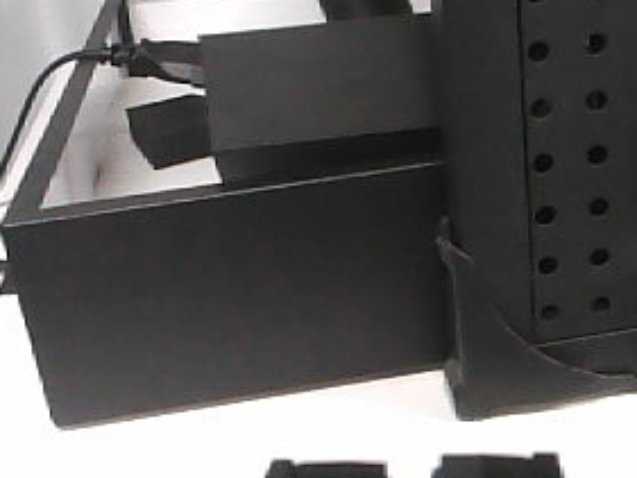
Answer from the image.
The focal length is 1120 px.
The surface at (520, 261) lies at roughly 32 cm from the camera.
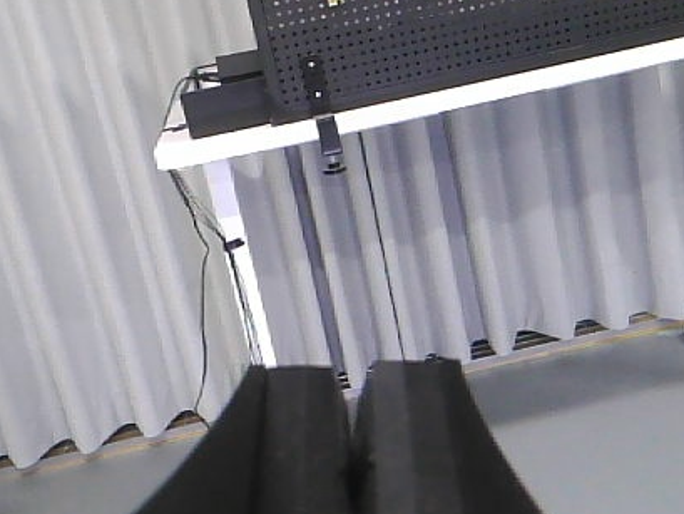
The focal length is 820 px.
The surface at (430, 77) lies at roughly 125 cm from the camera.
